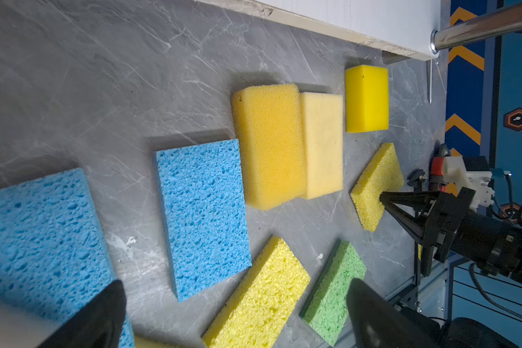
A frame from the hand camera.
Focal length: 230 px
### Horizontally in the image, is the small yellow sponge at 244,331 on the left or the right of the blue sponge at 15,243?
[a] right [b] left
[a] right

### i need to know: does the small yellow sponge at 244,331 go farther from the camera or closer to the camera when it's moved to the blue sponge at 15,243?
[a] farther [b] closer
[b] closer

### When the blue sponge at 15,243 is moved to the small yellow sponge at 244,331, is the motion up or down in the image?
[a] down [b] up
[a] down

